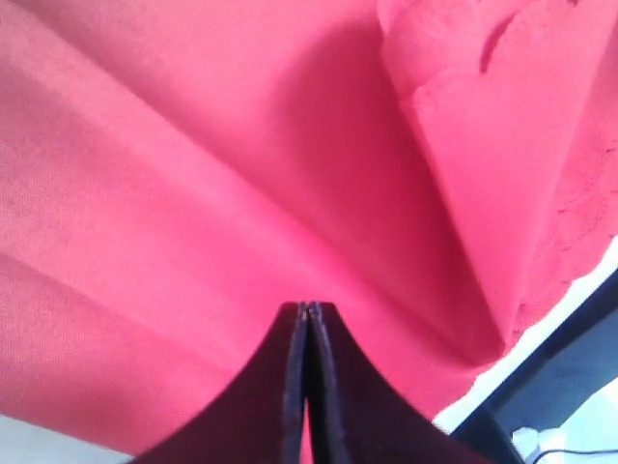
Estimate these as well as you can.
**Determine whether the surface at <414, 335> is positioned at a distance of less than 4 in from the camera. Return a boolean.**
false

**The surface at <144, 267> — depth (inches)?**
Its depth is about 6.1 in.

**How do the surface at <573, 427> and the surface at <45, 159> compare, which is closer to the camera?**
The nearer one is the surface at <45, 159>.

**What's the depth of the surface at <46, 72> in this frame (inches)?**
Around 4.8 in.

